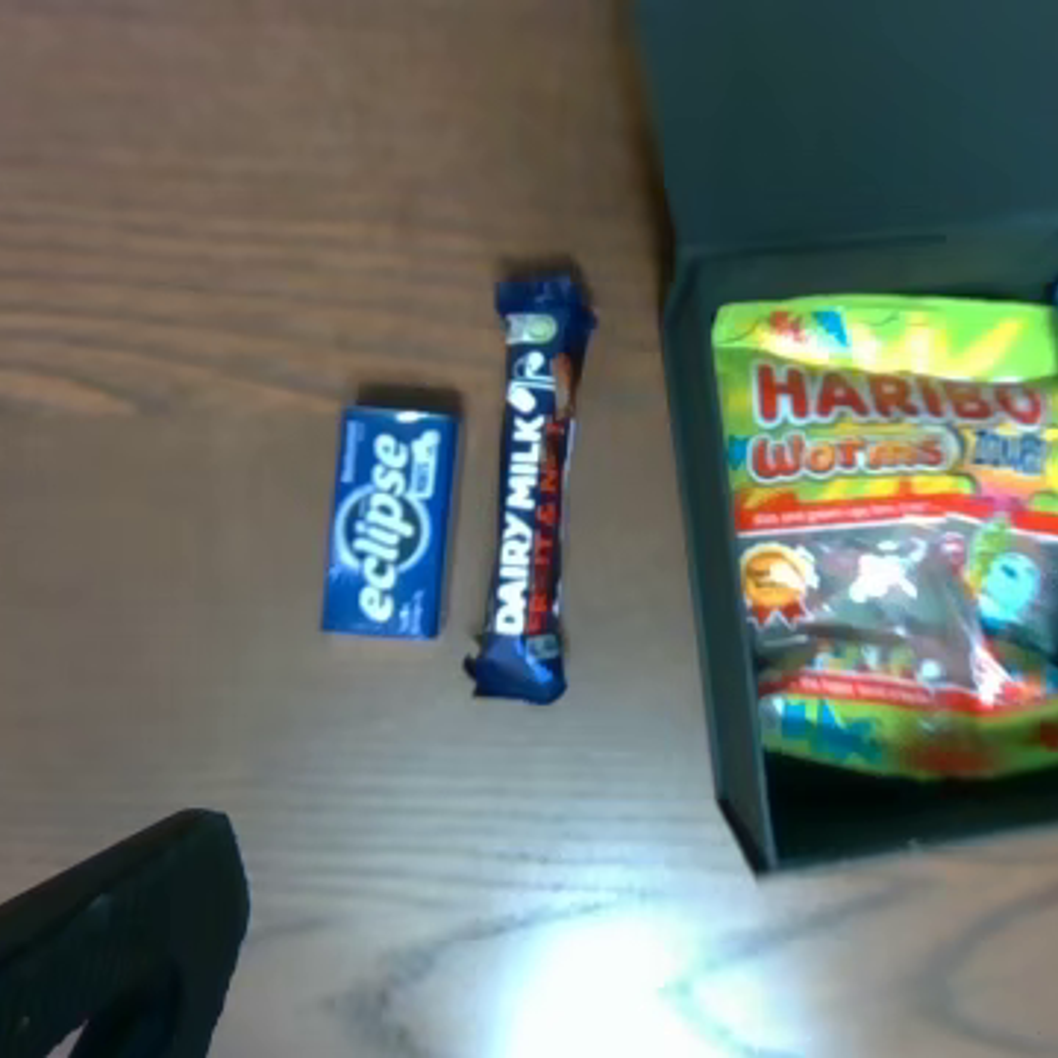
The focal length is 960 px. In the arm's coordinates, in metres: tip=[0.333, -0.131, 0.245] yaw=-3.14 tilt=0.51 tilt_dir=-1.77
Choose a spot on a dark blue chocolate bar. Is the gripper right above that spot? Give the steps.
Dark blue chocolate bar: at (518, 665)
Going straight down, the gripper lands at: (586, 650)
Error right in the picture ~ -0.023 m
Error up in the picture ~ -0.004 m
Picture right, in the arm's axes = (cos(yaw), sin(yaw)) = (cos(-3.14), sin(-3.14)) = (-1.000, -0.002)
Picture up, in the arm's axes = (-sin(yaw), cos(yaw)) = (0.002, -1.000)
Move = error right * picture right + error up * picture up = -0.023 * (-1.000, -0.002) + (-0.004) * (0.002, -1.000) = (0.023, 0.004) m
Goal = tip + move = (0.333, -0.131) + (0.023, 0.004) = (0.356, -0.127) m
Length of the move = sqrt(0.023**2 + 0.004**2) = 0.023 m
Lined up (within 0.02 m)? 0.023 >= 0.02, so no
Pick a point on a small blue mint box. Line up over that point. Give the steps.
Small blue mint box: at (386, 562)
Going straight down, the gripper lands at: (586, 650)
Error right in the picture ~ -0.068 m
Error up in the picture ~ 0.030 m
Picture right, in the arm's axes = (cos(yaw), sin(yaw)) = (cos(-3.14), sin(-3.14)) = (-1.000, -0.002)
Picture up, in the arm's axes = (-sin(yaw), cos(yaw)) = (0.002, -1.000)
Move = error right * picture right + error up * picture up = -0.068 * (-1.000, -0.002) + 0.030 * (0.002, -1.000) = (0.068, -0.030) m
Goal = tip + move = (0.333, -0.131) + (0.068, -0.030) = (0.401, -0.161) m
Length of the move = sqrt(0.068**2 + (-0.030)**2) = 0.074 m
Lined up to begin with (within 0.02 m)? 0.074 >= 0.02, so no
